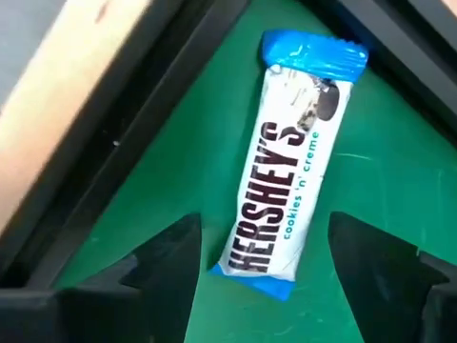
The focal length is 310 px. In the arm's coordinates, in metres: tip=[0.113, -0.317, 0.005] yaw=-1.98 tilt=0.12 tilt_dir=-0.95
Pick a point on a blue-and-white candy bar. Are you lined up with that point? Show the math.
Blue-and-white candy bar: pixel (288, 194)
Going straight down, the gripper lands at: (271, 224)
Gap right in the image ≈ 0.005 m
Gap up in the image ≈ 0.010 m
Image right, in the arm's axes = (cos(yaw), sin(yaw)) = (cos(-1.98), sin(-1.98)) = (-0.398, -0.917)
Image up, in the arm's axes = (-sin(yaw), cos(yaw)) = (0.917, -0.398)
Move = gap right × image right + gap up × image up = 0.005 × (-0.398, -0.917) + 0.010 × (0.917, -0.398) = (0.007, -0.009) m
New position = tip + move = (0.113, -0.317) + (0.007, -0.009) = (0.120, -0.326) m
Distance to move = √(0.007² + (-0.009)²) = 0.011 m
Lined up (within 0.02 m)? 0.011 < 0.02, so yes
